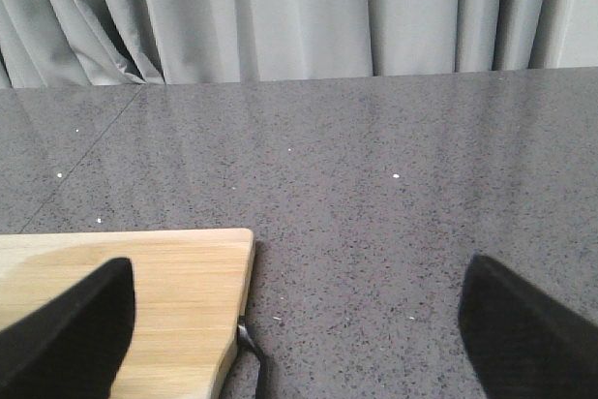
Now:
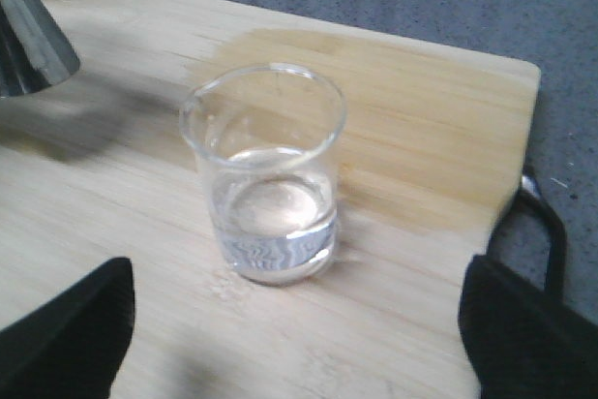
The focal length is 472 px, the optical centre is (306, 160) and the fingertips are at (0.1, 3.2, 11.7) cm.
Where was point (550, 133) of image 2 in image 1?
[268, 277]
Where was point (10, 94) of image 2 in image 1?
out of view
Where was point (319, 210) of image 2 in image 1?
out of view
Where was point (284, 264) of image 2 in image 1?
out of view
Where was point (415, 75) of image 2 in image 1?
[162, 264]
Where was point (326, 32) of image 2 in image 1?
[90, 243]
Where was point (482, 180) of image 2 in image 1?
[208, 342]
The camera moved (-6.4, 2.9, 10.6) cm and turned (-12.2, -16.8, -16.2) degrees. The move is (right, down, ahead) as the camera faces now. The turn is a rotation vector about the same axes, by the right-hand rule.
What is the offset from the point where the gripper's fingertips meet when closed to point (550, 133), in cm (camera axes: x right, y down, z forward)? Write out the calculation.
In image 1: (268, 277)
Lens distortion: small
With the camera's turn undone = (268, 277) rotated by (12.2, 16.8, 16.2) degrees = (389, 180)
Parallax in x = 389 - 550 = -161 px
Pixels from centre = 389 - 306 = 83 px
Depth = (focal length × move right - pixels from centre × move ahead) / parallax = (472 × (-6.4) - 83 × 10.6) / (-161) = (-3020.8 - 879.8) / (-161) = -3900.6 / (-161) = 24.2 cm
Right of the camera ≈ 12.3 cm
Down from the camera ≈ -1.4 cm
Offset = (right, down, depth) - fingertips = (12.3, -1.4, 24.2) - (0.1, 3.2, 11.7) = (12.2, -4.6, 12.5) cm
Between the fingers? no
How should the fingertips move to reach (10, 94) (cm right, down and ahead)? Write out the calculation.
In image 1: out of view, so can't triangulate
Depth by eye ≈ 19.2 cm
Right of the camera ≈ -11.9 cm
Down from the camera ≈ -2.6 cm
Offset = (right, down, depth) - fingertips = (-11.9, -2.6, 19.2) - (0.1, 3.2, 11.7) = (-12.0, -5.8, 7.5) cm
Between the fingers? no
